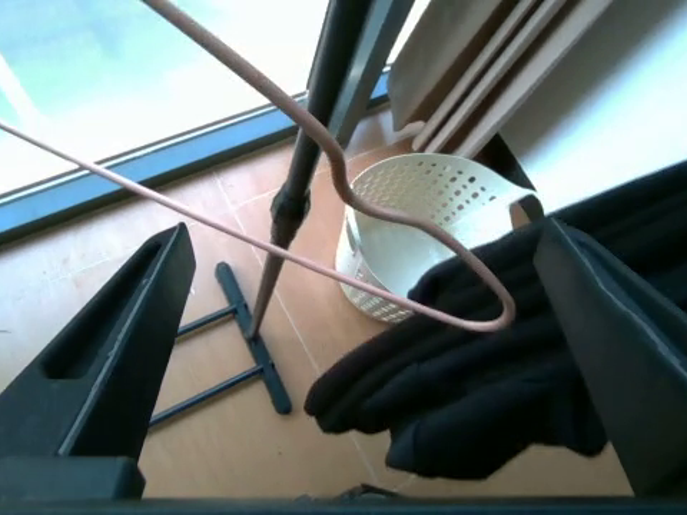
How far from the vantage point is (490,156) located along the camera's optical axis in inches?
59.01

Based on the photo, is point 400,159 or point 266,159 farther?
point 266,159

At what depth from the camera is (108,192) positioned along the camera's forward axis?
113.2 cm

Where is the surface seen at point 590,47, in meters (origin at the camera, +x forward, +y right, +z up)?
(1.023, 0.542, 0.460)

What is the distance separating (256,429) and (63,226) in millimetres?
678

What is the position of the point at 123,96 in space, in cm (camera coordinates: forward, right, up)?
(107.1, -51.1, 37.6)

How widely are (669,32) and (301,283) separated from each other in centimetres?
95.2

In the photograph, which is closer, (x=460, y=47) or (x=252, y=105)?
(x=460, y=47)

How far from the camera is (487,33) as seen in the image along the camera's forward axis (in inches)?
40.37

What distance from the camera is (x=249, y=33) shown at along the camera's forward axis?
1.121 meters

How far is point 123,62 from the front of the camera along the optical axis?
3.387 feet

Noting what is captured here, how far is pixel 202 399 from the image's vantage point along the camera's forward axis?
109.4 centimetres

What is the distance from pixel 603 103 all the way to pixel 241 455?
3.780ft

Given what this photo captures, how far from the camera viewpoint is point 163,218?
119.3 centimetres

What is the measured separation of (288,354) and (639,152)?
0.933m

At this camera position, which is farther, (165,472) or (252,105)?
(252,105)

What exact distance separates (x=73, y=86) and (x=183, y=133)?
0.308 meters

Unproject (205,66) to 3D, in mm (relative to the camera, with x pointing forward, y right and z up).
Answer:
(1134, -338, 469)

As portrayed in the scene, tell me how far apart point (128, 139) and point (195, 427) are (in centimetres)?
72.6

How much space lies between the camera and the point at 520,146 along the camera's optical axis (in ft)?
4.372

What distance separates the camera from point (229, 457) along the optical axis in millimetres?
1085
